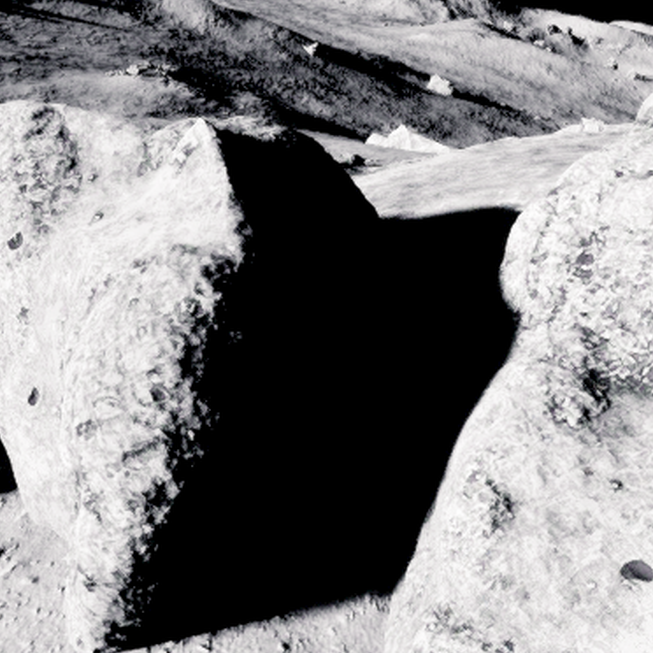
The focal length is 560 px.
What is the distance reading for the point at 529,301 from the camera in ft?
9.09

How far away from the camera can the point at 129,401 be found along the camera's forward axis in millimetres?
2135

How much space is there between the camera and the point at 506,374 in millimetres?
2426

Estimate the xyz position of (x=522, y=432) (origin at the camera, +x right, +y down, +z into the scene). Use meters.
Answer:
(0.79, 0.43, 2.13)

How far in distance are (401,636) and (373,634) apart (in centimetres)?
25

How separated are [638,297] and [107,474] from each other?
2261 mm

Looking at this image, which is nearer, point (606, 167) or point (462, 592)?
point (462, 592)

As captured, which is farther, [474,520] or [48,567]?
[48,567]

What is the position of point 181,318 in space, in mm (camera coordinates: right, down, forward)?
(-515, -10, 2204)

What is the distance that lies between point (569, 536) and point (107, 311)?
1.95m

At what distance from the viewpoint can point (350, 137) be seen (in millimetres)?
58002

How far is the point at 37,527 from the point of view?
370 cm

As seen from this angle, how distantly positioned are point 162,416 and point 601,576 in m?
1.63

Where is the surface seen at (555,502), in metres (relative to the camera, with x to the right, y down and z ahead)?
(0.84, 0.64, 1.89)

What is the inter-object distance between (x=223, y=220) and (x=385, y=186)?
4156 millimetres

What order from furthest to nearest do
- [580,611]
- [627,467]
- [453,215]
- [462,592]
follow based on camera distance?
[453,215] > [627,467] > [462,592] > [580,611]

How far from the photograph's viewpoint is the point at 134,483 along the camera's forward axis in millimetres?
2119

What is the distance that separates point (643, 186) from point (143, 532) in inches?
100

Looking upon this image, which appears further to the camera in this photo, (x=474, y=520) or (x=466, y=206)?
(x=466, y=206)

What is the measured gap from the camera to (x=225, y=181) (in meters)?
2.72

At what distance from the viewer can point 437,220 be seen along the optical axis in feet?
13.8

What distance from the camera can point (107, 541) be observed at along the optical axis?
2.16 metres

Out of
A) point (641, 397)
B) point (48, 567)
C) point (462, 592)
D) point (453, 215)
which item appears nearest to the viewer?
point (462, 592)
